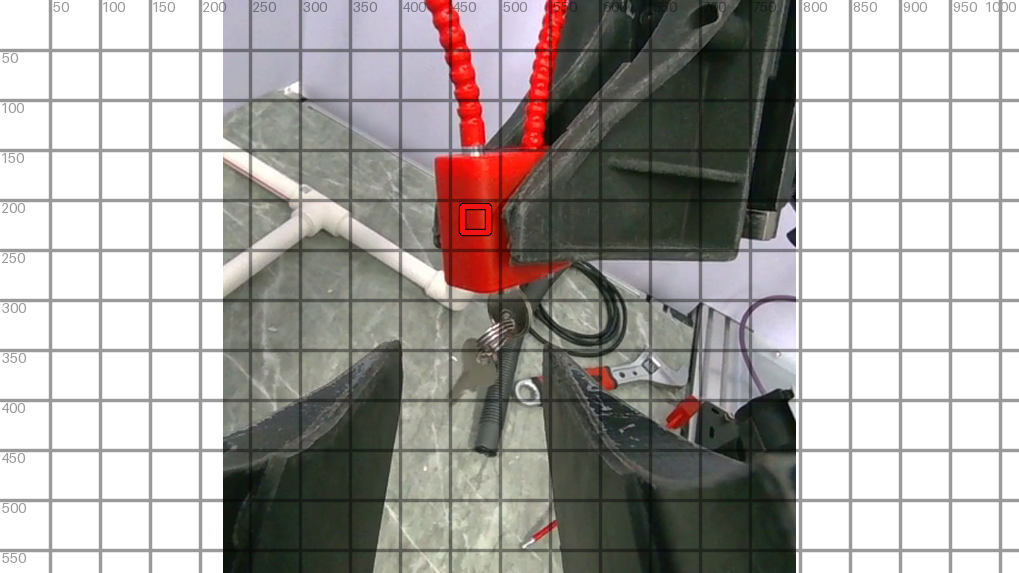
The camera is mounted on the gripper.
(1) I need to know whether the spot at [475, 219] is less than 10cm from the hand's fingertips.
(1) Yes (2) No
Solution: 1
